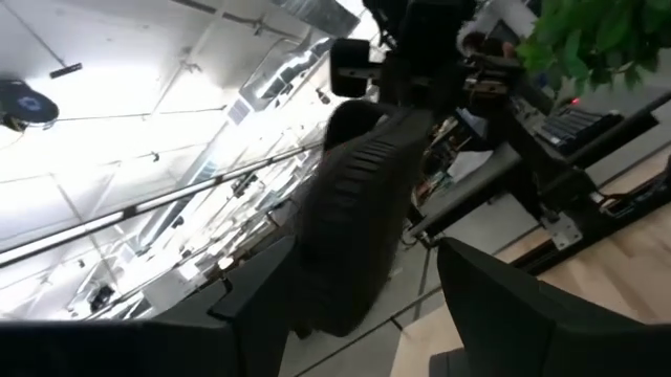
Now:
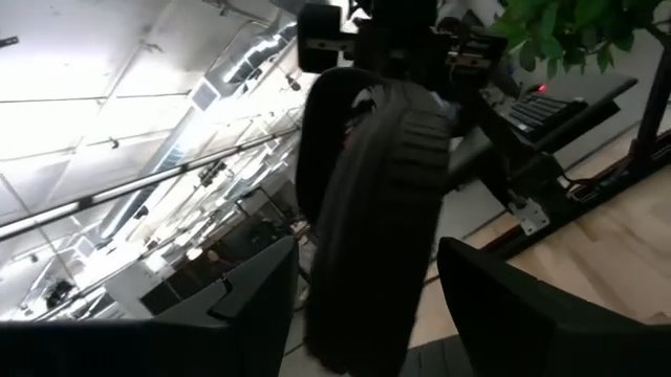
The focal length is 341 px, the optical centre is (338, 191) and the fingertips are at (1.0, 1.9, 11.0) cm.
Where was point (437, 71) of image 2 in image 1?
[458, 96]
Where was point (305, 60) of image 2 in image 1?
[337, 85]
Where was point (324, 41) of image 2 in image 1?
[354, 70]
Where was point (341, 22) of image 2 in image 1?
[369, 53]
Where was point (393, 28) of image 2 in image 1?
[414, 60]
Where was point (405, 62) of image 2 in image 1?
[426, 89]
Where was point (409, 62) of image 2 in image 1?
[430, 88]
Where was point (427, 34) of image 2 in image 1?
[446, 64]
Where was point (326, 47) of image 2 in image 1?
[356, 75]
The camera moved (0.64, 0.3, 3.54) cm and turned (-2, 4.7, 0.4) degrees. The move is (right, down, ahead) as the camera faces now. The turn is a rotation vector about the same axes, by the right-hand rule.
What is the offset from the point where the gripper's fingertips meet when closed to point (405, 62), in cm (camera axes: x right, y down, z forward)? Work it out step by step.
Same point in image 1: (426, 89)
Lens distortion: small, but the point shifts too little to triangulate reliably
Depth by eye: about 29.0 cm
Right of the camera = (x - centre x) * depth / focal length = (405 - 338) * 29.0 / 341 = 5.7 cm
Down from the camera = (y - centre y) * depth / focal length = (62 - 191) * 29.0 / 341 = -11.0 cm
From the fingertips = (right, down, depth) - fingertips = (5.7, -11.0, 29.0) - (1.0, 1.9, 11.0) = (4.7, -12.9, 18.0) cm
Between the fingers? no
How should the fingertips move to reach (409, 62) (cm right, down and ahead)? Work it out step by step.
Same point in image 1: (430, 88)
Lens distortion: small, but the point shifts too little to triangulate reliably
Depth by eye: about 28.9 cm
Right of the camera: about 6.0 cm
Down from the camera: about -11.1 cm
From the fingertips = (right, down, depth) - fingertips = (6.0, -11.1, 28.9) - (1.0, 1.9, 11.0) = (5.0, -13.0, 17.9) cm
Between the fingers? no
